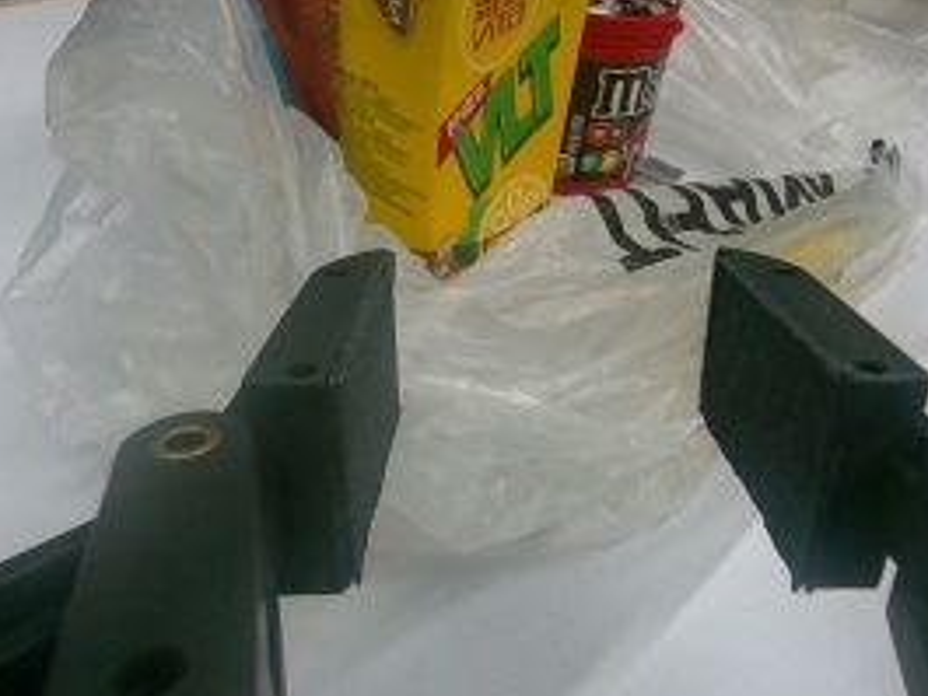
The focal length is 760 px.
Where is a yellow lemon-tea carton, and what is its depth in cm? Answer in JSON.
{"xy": [464, 78], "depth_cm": 20.2}
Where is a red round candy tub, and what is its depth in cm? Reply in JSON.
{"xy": [618, 78], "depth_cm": 27.2}
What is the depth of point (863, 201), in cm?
22.1
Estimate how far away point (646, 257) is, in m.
0.169
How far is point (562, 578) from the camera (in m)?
0.181
